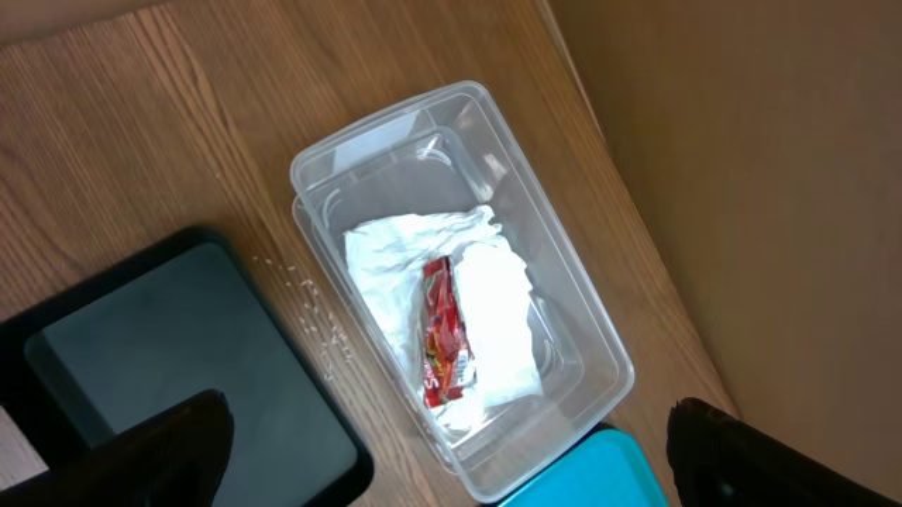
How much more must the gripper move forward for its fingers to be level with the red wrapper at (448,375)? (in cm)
approximately 25.0 centimetres

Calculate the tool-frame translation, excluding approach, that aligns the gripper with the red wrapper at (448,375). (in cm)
left 0.4 centimetres, down 20.5 centimetres

